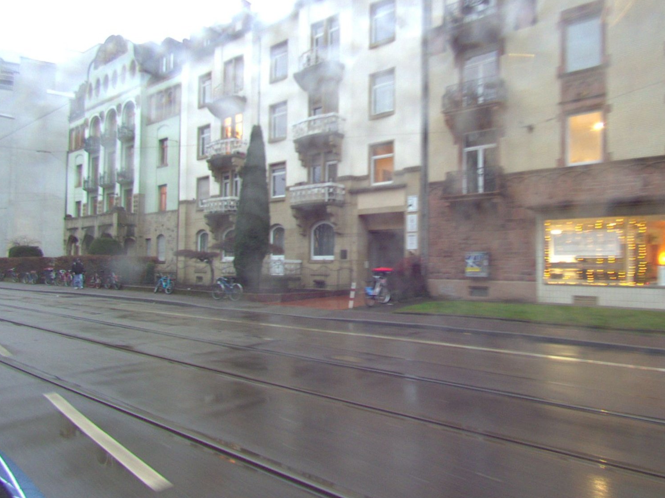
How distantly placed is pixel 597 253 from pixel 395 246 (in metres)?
11.2

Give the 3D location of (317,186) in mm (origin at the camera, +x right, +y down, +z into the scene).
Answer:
(-700, -3049, 22294)

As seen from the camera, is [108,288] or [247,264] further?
[108,288]

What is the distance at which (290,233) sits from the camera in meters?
25.6

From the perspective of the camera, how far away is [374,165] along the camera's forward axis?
2263cm

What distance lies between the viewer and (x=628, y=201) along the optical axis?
14.1m

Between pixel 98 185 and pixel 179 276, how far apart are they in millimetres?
14753

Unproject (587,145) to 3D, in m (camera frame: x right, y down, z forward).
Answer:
(12.23, -4.85, 20.63)

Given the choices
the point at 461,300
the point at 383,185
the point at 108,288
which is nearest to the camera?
the point at 461,300

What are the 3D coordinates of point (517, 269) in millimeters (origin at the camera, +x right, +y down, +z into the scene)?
(7309, 807, 17168)

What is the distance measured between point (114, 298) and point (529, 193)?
18520mm

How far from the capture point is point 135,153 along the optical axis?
1428 inches

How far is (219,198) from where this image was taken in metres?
29.4

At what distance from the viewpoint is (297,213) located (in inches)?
934

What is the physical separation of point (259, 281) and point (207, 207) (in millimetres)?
10602

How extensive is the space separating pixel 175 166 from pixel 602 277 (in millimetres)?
28293

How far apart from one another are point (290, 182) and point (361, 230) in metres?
5.84

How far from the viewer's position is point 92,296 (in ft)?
73.1

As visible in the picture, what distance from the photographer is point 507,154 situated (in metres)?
17.6

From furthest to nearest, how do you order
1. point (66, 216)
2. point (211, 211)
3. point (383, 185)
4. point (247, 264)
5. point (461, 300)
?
point (66, 216), point (211, 211), point (383, 185), point (247, 264), point (461, 300)

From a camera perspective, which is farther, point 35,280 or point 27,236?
point 27,236

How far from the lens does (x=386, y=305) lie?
53.0 feet
